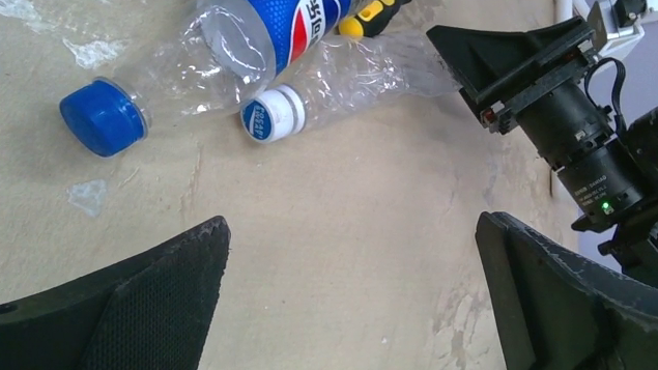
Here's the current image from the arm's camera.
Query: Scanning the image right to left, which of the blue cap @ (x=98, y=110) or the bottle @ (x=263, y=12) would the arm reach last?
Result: the blue cap
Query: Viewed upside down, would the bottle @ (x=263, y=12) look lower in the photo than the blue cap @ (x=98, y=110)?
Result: yes
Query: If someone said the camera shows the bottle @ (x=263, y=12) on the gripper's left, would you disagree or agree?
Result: agree
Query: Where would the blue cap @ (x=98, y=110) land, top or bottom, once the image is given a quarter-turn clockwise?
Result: top
